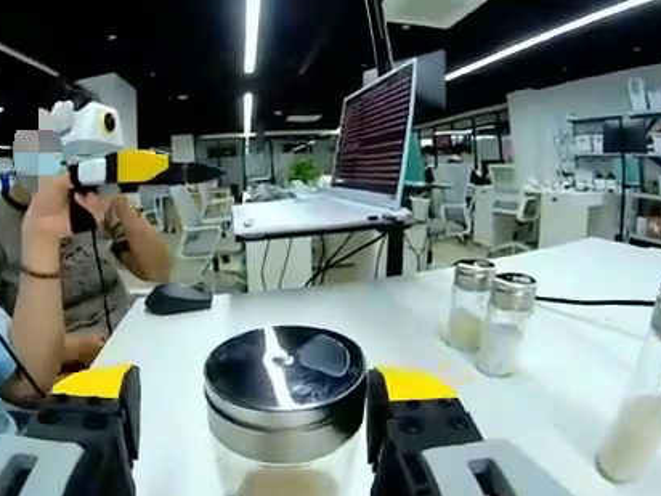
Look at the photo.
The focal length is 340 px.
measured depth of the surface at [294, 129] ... 480 centimetres
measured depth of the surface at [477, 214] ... 370 centimetres
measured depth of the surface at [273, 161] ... 476 centimetres
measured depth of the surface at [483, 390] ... 26 centimetres
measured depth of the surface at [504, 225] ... 338 centimetres
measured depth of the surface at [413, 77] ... 47 centimetres
